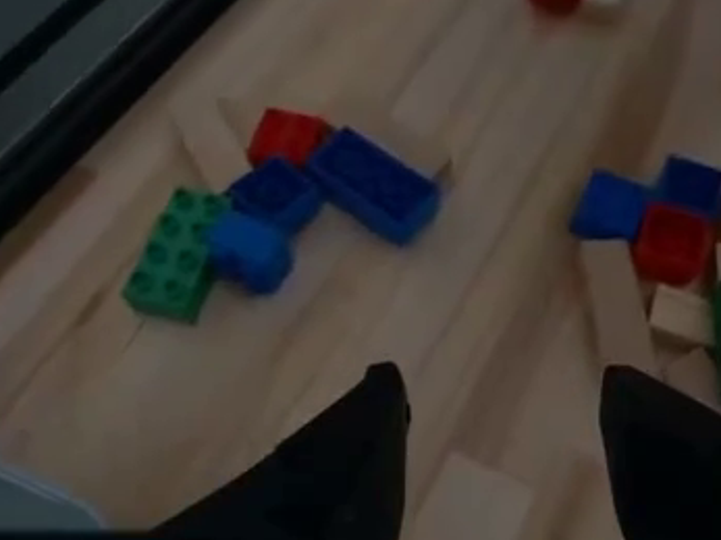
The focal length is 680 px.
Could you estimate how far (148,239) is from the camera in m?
0.340

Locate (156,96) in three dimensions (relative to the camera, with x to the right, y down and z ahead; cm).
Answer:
(-11.7, -10.1, 41.4)

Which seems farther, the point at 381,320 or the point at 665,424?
the point at 381,320

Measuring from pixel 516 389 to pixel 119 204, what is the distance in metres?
0.229

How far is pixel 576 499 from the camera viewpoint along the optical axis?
28.3cm

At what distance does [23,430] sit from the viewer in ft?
1.047

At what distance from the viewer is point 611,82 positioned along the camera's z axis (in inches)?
15.70

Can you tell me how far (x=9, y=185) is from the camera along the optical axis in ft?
1.205

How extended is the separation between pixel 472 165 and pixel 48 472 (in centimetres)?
25.5

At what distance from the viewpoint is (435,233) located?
354 mm

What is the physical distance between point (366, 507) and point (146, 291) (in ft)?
0.896

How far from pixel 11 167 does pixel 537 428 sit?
29.6cm

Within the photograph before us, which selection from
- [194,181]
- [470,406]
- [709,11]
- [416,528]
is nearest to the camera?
[416,528]

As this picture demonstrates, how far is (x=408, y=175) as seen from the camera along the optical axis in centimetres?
34.7

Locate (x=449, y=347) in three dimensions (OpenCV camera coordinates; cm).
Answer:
(4.4, 3.8, 32.2)

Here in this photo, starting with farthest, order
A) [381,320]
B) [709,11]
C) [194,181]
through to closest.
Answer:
1. [709,11]
2. [194,181]
3. [381,320]

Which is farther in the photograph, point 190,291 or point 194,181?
point 194,181

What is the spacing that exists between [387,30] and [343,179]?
5.30 inches

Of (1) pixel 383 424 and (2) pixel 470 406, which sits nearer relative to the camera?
(1) pixel 383 424

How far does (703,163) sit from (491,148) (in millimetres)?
123

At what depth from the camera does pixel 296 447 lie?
7.7cm

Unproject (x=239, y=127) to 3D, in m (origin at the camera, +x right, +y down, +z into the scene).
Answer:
(-0.067, -0.081, 0.398)

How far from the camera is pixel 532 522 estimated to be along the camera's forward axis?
0.919 ft
